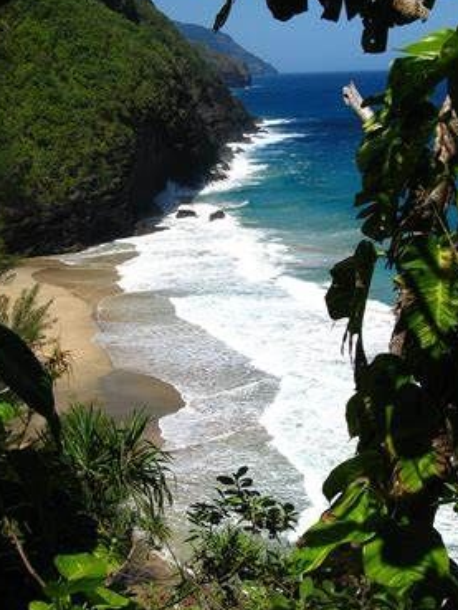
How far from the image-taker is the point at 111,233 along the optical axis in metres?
30.3

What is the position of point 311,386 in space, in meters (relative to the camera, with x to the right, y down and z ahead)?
(1.38, 1.35, 14.84)

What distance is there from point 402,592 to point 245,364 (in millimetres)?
13192

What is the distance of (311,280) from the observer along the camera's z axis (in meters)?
23.2

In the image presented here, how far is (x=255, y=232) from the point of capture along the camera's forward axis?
101 feet

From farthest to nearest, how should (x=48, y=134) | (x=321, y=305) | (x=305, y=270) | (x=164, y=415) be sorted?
(x=48, y=134) > (x=305, y=270) > (x=321, y=305) > (x=164, y=415)

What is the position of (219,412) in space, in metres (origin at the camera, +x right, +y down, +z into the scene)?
(-0.16, 1.67, 13.74)

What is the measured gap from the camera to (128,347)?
16979 mm

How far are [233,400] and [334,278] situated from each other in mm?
10994

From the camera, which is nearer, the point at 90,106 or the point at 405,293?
the point at 405,293

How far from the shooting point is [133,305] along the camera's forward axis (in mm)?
20304

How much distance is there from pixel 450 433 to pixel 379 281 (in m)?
20.4

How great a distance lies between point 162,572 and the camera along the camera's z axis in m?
9.07

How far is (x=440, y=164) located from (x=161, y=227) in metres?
29.5

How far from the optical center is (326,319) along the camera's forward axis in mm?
18838

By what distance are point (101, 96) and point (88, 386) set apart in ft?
70.1

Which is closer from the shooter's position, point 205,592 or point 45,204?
point 205,592

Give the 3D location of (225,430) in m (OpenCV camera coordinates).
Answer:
(-0.06, 1.84, 13.00)

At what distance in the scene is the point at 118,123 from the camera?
33.3m

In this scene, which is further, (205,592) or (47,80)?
(47,80)

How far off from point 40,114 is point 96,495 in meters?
28.2

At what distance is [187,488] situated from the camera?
433 inches

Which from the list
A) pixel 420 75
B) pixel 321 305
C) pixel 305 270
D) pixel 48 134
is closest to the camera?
pixel 420 75
